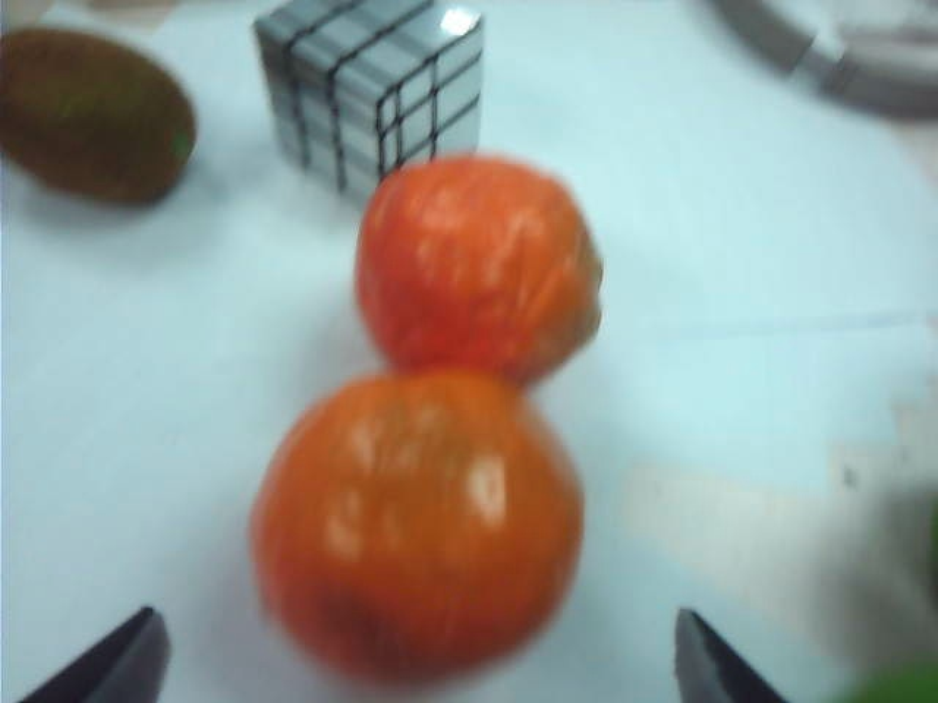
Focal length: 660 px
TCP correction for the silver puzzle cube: left 27 millimetres / up 52 millimetres
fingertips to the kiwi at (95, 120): left 116 millimetres / up 41 millimetres / forward 159 millimetres
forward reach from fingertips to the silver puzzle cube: 163 millimetres
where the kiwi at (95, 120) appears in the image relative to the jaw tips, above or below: above
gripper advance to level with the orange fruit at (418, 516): 31 millimetres
